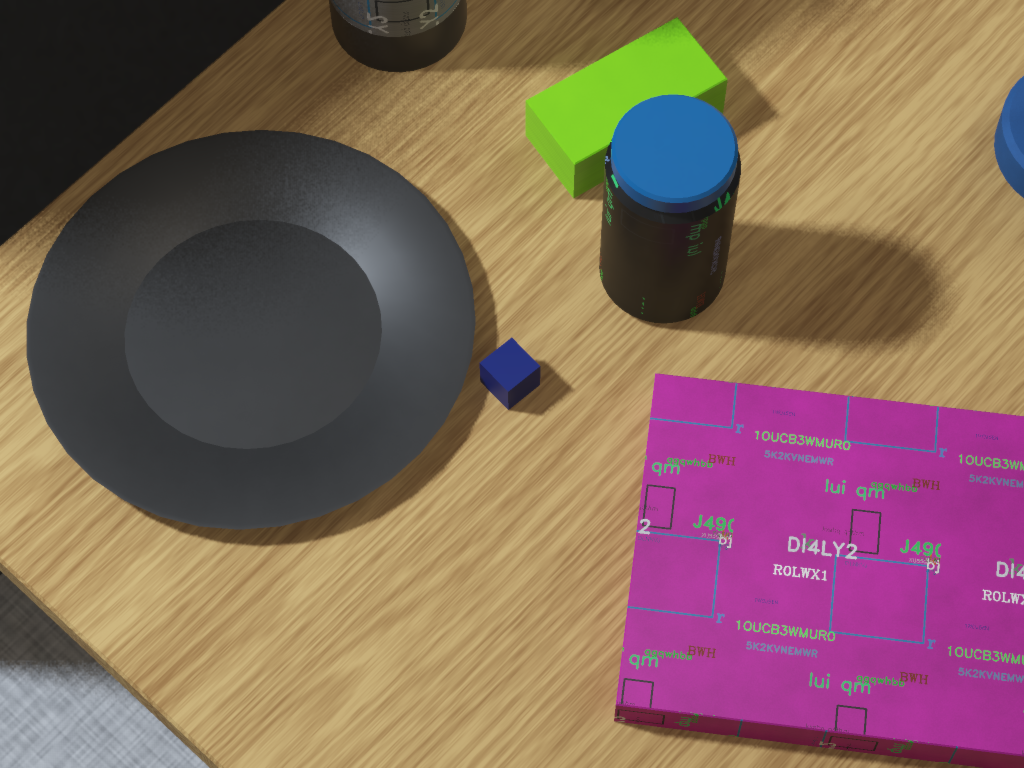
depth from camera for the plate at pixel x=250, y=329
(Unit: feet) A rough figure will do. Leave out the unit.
5
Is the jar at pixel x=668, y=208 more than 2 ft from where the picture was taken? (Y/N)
Y
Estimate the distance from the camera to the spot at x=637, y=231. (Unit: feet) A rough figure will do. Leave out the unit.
4
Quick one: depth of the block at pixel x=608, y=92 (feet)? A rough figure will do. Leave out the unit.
5
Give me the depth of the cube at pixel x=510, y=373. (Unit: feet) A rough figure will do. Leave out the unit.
5
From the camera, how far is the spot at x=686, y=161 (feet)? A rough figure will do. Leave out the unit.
4
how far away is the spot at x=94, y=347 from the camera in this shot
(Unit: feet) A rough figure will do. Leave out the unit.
5
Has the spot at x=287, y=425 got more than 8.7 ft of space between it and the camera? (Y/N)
N
